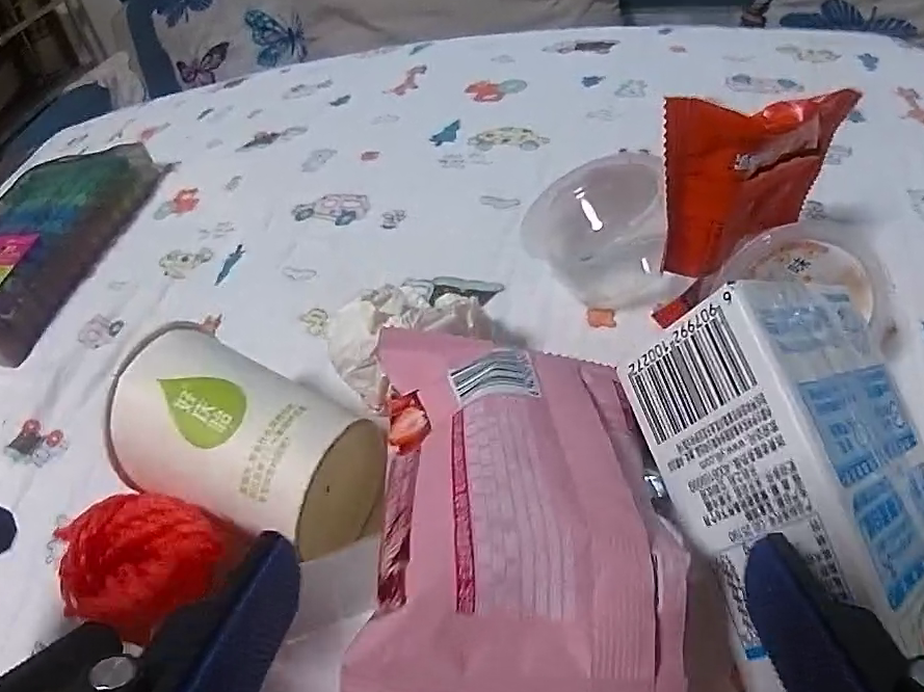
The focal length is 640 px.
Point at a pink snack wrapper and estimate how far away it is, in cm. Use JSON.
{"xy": [530, 571], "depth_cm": 10.5}
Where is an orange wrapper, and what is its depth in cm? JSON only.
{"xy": [738, 174], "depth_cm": 18.9}
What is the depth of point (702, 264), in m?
0.214
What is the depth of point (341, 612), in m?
0.163
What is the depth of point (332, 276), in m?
0.317
